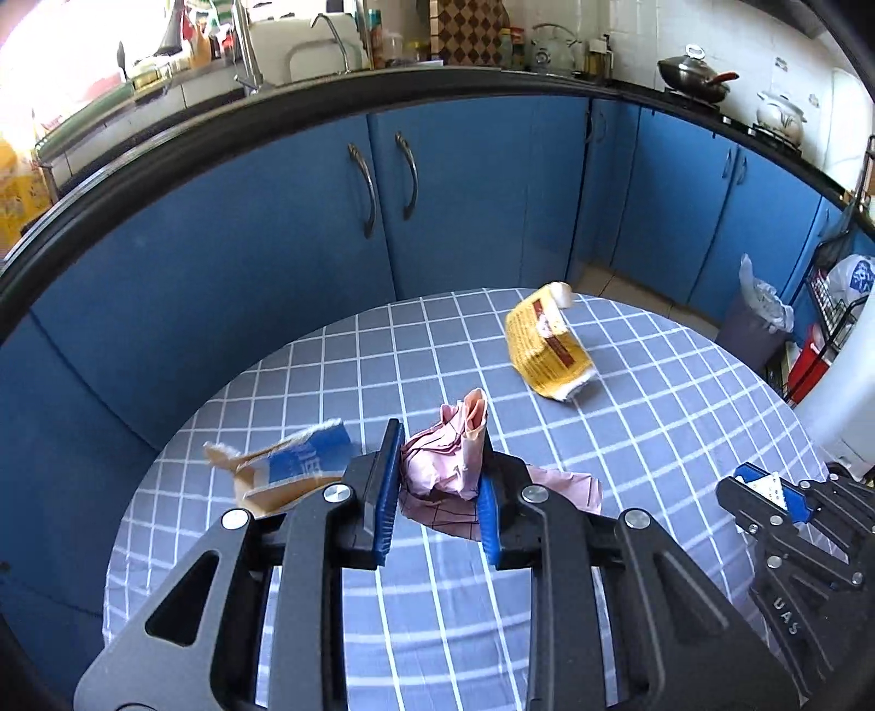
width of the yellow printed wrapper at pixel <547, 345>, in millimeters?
about 46 mm
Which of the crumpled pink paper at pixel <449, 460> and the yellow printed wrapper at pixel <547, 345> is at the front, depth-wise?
the crumpled pink paper
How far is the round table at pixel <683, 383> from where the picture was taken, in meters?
about 0.20 m
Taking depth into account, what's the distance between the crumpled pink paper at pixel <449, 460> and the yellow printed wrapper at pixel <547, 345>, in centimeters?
about 13 cm
